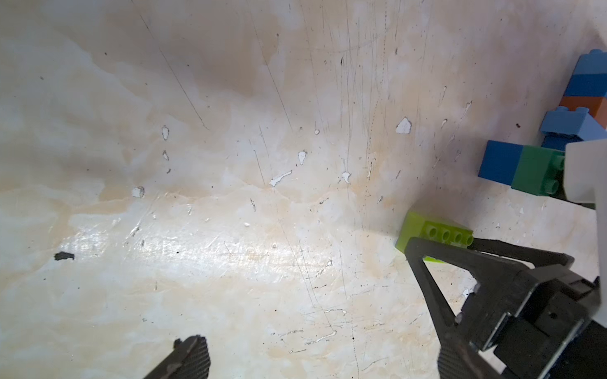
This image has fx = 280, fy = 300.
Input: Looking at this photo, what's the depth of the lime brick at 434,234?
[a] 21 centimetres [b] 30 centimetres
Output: [a] 21 centimetres
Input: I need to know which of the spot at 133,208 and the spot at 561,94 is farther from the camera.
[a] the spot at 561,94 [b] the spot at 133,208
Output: [a] the spot at 561,94
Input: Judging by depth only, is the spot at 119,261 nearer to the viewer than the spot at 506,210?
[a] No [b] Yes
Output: [b] Yes
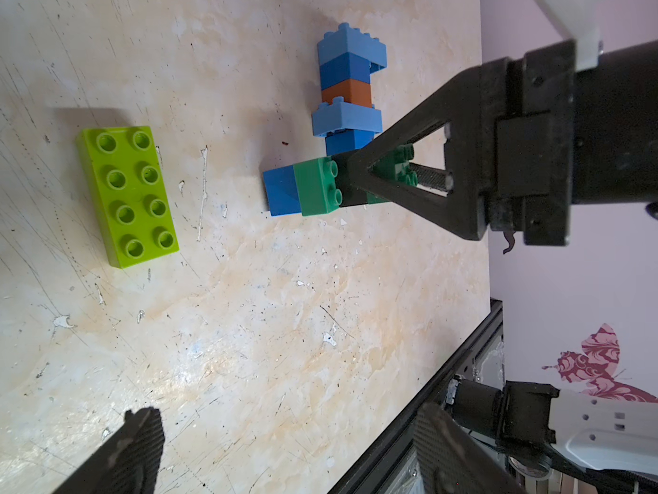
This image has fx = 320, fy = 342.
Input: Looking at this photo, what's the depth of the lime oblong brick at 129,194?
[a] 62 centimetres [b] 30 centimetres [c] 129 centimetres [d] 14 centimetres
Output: [d] 14 centimetres
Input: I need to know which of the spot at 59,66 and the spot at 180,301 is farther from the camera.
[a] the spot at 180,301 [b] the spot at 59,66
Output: [a] the spot at 180,301
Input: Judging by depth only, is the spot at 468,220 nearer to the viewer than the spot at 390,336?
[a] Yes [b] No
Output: [a] Yes
